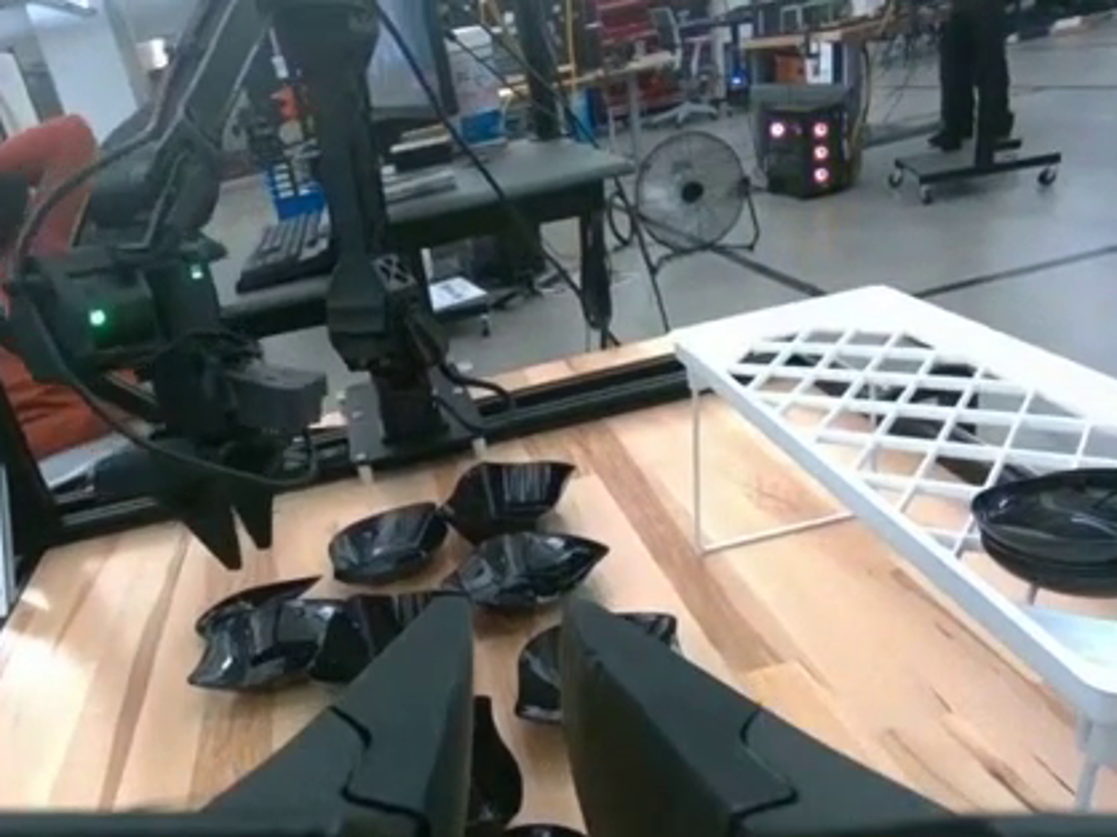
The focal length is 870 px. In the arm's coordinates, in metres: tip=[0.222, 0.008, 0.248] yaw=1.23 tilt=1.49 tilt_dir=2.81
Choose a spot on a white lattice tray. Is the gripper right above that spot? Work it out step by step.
White lattice tray: pixel (840, 370)
Going straight down, the gripper lands: below the image
Gap right in the image ≈ 0.172 m
Gap up in the image ≈ 0.314 m
Image right, in the arm's axes = (cos(yaw), sin(yaw)) = (cos(1.23), sin(1.23)) = (0.334, 0.942)
Image up, in the arm's axes = (-sin(yaw), cos(yaw)) = (-0.942, 0.334)
Move = gap right · image right + gap up · image up = 0.172 · (0.334, 0.942) + 0.314 · (-0.942, 0.334) = (-0.238, 0.267) m
Target = tip + move = (0.222, 0.008) + (-0.238, 0.267) = (-0.016, 0.275) m
Length of the move = √((-0.238)² + 0.267²) = 0.358 m
Lined up (within 0.02 m)? 0.358 ≥ 0.02, so no
